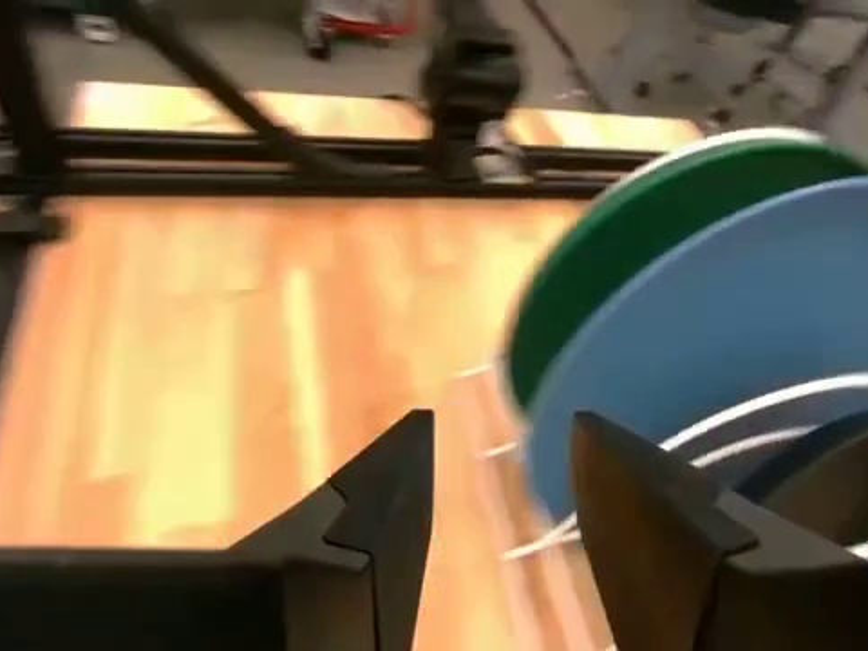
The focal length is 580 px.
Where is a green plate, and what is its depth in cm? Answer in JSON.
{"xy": [662, 199], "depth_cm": 29.1}
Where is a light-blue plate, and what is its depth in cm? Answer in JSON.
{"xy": [773, 310], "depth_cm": 27.4}
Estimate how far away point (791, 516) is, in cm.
27.3
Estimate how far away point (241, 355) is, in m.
0.422
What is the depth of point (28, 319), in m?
0.403
